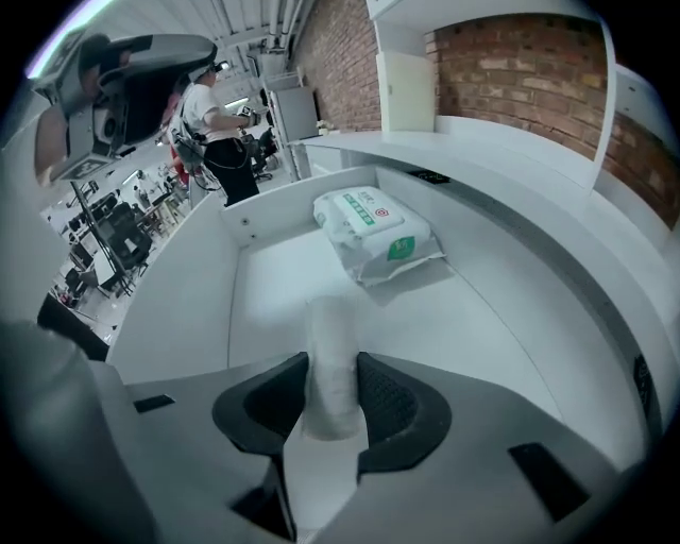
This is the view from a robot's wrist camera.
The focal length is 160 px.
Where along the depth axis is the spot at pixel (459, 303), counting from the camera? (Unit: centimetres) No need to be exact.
roughly 14 centimetres
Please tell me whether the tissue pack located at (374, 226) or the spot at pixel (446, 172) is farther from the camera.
the tissue pack located at (374, 226)
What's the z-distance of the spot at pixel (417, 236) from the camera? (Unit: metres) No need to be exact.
roughly 0.16 metres
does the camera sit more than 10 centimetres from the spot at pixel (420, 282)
yes
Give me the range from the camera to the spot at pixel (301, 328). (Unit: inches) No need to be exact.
roughly 6 inches
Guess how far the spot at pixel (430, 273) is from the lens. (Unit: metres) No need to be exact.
roughly 0.17 metres
